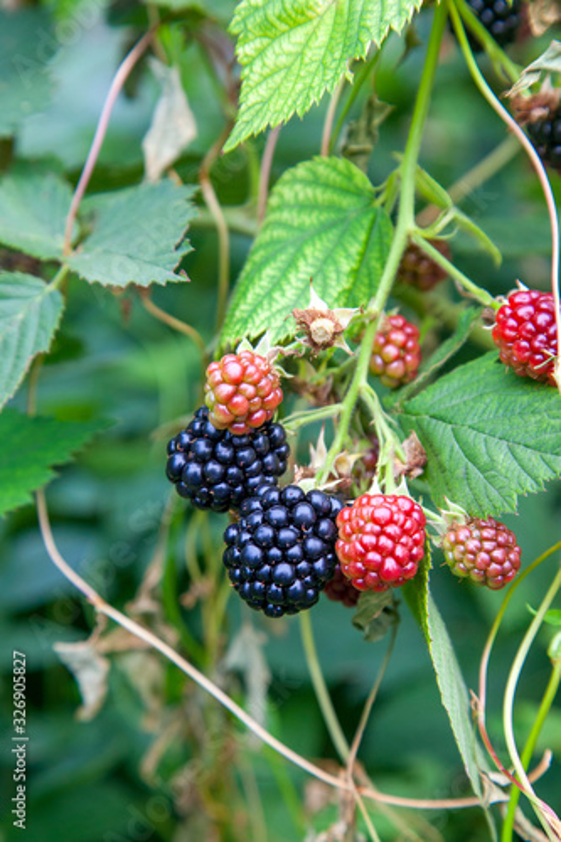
Query: The ripe black blackberry @ (x=282, y=548) — depth?
(A) 3.6 centimetres (B) 19.7 centimetres (C) 11.2 centimetres (D) 6.3 centimetres
Result: B
Query: what is distance of the light green leaf underside @ (x=310, y=248) to the camera
(A) 22.7 centimetres (B) 48.0 centimetres (C) 214.9 centimetres (D) 101.6 centimetres
Result: A
Query: camera to the blackberry stem @ (x=322, y=687) distance pls
(A) 27.1 centimetres (B) 6.2 centimetres (C) 13.0 centimetres
Result: A
